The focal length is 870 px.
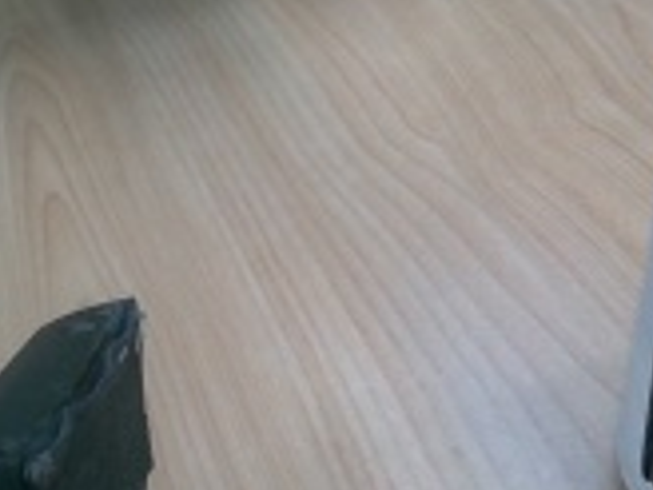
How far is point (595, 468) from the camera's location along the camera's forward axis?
211mm

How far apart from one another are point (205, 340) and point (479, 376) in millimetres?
83

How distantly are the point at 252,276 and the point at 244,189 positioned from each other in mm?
41

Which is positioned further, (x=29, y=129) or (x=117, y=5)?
(x=117, y=5)

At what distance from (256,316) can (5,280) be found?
9.3 cm

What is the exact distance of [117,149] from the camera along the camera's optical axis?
33.2 centimetres

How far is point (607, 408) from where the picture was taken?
8.73 inches

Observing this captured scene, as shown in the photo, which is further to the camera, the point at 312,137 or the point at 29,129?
the point at 29,129

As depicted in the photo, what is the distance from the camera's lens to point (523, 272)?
0.844 ft

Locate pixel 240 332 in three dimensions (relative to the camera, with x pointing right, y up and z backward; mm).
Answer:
(-26, -27, -260)

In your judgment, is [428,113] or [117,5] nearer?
[428,113]

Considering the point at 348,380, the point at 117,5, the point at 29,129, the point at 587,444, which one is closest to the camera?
the point at 587,444

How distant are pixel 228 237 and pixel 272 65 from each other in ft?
0.303

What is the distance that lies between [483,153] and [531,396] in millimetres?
97

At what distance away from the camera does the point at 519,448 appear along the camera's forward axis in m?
0.218

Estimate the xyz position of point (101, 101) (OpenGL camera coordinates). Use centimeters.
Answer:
(-9.1, 5.7, -35.5)

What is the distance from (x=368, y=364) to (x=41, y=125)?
0.602 feet

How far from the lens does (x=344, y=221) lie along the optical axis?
0.285 m

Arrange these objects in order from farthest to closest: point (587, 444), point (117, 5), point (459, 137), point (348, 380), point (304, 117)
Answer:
point (117, 5) → point (304, 117) → point (459, 137) → point (348, 380) → point (587, 444)

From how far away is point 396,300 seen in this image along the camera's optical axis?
0.259 meters

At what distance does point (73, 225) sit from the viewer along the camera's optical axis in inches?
12.08

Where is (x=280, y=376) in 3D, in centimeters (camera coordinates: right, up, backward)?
(-1.3, -3.8, -24.7)

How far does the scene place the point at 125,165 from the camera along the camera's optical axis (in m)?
0.323
